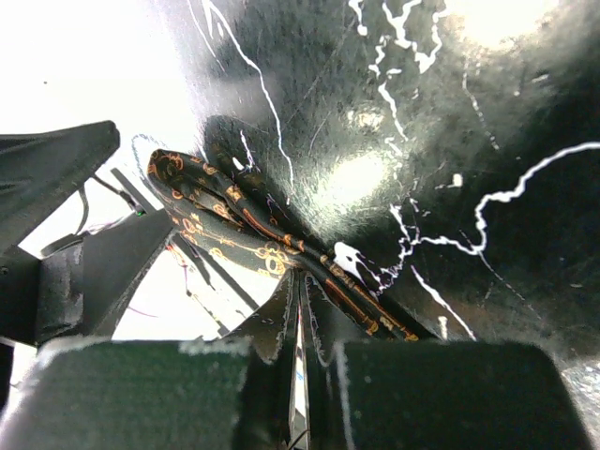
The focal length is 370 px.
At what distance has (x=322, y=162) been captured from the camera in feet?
0.309

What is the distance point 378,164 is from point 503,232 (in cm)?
2.8

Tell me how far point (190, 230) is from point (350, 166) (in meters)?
0.113

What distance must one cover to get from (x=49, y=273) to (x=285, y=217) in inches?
5.51

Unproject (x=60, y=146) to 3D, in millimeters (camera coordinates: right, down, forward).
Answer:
(-91, -31, 136)

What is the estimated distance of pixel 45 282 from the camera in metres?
0.188

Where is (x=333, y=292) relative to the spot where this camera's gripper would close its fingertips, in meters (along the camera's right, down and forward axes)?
(0.012, 0.003, -0.019)

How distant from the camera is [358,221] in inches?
3.91

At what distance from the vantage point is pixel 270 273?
155 millimetres

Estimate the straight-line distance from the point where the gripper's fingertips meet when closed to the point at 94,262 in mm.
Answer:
114

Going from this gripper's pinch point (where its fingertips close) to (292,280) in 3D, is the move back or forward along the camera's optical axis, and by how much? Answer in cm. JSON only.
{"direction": "back", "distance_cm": 2.1}

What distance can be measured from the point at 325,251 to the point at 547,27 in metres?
0.096

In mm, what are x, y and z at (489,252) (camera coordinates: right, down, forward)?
(35, 4, 69)

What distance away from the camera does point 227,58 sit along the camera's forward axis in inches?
3.81

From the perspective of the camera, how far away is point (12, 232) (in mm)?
121

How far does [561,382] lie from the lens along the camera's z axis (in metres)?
0.032

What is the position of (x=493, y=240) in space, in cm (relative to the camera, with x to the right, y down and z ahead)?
(3.5, 0.2, 6.7)

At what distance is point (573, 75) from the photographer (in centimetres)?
4.2

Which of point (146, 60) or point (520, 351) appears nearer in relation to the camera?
point (520, 351)

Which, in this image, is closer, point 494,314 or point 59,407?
point 59,407

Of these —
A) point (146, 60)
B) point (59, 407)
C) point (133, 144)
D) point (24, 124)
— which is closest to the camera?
point (59, 407)

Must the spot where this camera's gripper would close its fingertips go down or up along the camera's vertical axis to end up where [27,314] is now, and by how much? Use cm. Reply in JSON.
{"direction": "down", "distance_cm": 2.2}

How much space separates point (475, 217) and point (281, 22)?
2.09 inches

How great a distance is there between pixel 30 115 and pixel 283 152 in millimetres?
647

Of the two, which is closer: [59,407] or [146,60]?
[59,407]

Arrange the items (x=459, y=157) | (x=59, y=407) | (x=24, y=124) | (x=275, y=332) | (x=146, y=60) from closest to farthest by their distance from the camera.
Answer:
(x=59, y=407) → (x=459, y=157) → (x=275, y=332) → (x=146, y=60) → (x=24, y=124)

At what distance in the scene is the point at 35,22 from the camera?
0.272 metres
